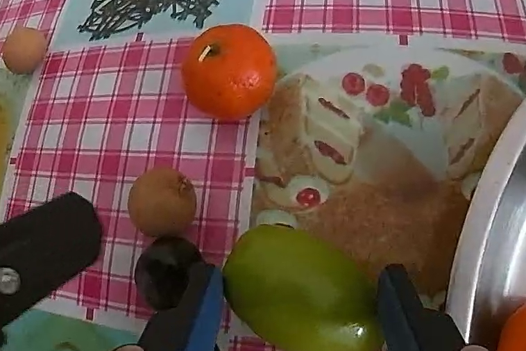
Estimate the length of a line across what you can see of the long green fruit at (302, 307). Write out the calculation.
Actual size ≈ 3.5 cm
Endpoints: (282, 350), (332, 245)
Apparent size = √((332 − 282)² + (350 − 245)²) = 116 px
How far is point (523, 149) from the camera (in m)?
0.12
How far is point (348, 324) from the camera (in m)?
0.12
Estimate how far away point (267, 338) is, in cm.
12.1
